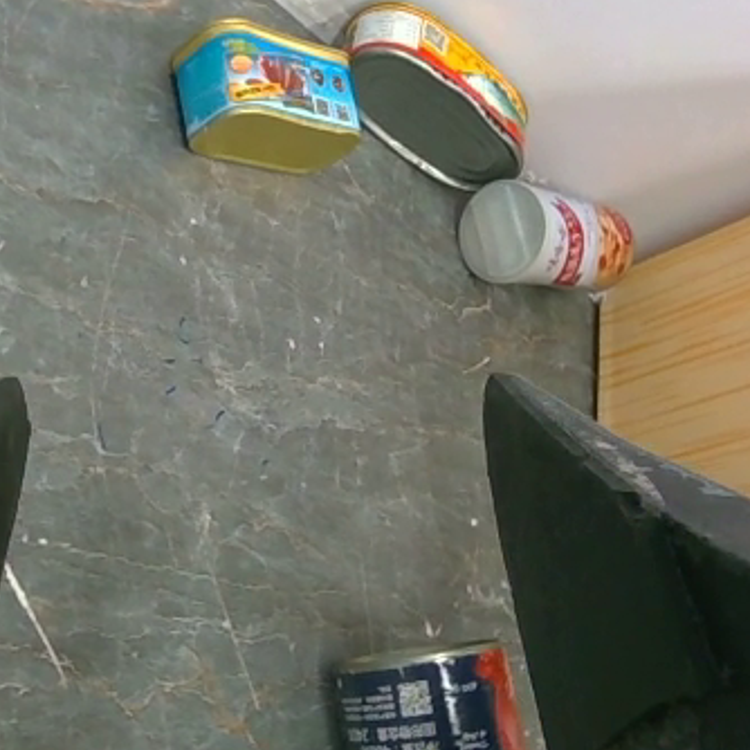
compared to the labelled can near x=434, y=735, is the white-lidded can near x=528, y=234 closer to or farther from the camera?
=> farther
In the photo, does the labelled can near x=434, y=735 need to be moved right or left to come in line with the stationary gripper?
=> left
Please indicate whether the white-lidded can near x=528, y=234 is to the right or left of the gripper jaws in the image.
=> right
Reply with right or left: which side of the rectangular tin near x=268, y=99 is the white-lidded can near x=528, y=234 on in the image?
=> right
